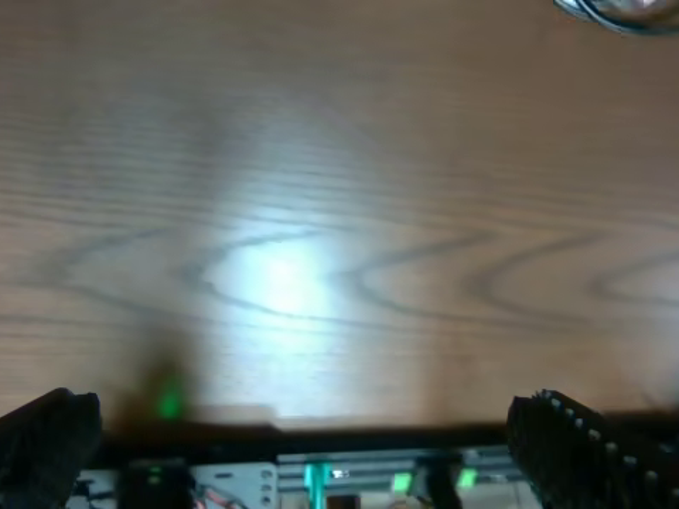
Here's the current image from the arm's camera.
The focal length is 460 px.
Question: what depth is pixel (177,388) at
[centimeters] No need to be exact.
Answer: ~36 cm

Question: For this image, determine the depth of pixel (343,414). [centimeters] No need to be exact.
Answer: ~40 cm

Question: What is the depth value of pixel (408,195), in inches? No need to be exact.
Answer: ~12 in

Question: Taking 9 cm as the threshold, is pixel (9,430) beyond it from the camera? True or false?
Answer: false

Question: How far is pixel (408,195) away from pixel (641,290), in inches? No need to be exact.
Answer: ~9 in

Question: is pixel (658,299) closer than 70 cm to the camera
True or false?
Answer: true

